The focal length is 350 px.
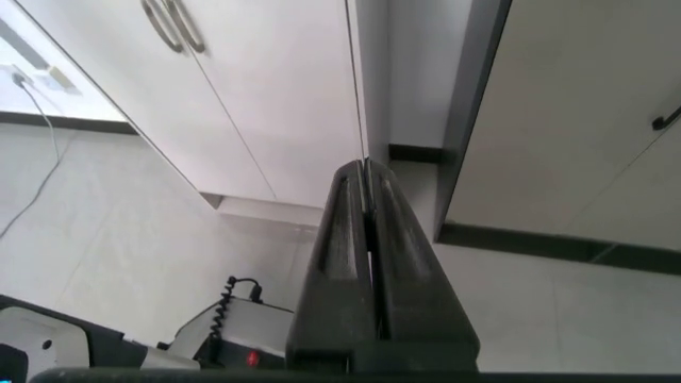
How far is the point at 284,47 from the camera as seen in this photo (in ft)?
2.131

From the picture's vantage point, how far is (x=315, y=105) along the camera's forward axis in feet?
2.577

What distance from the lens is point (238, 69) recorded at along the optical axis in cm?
72.6

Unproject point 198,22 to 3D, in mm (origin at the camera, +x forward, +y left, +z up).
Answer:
(635, 251, 303)

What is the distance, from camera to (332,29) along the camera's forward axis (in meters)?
0.598

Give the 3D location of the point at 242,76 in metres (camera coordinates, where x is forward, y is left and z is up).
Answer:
(0.741, 0.200, 0.240)

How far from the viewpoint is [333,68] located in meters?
0.681

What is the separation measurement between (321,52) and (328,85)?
3.31 inches

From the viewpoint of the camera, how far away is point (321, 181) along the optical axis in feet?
3.472

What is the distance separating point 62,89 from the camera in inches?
50.41

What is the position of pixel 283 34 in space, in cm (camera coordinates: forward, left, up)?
(62.4, 9.4, 27.6)

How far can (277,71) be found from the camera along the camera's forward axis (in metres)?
0.710

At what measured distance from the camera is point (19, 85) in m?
1.314
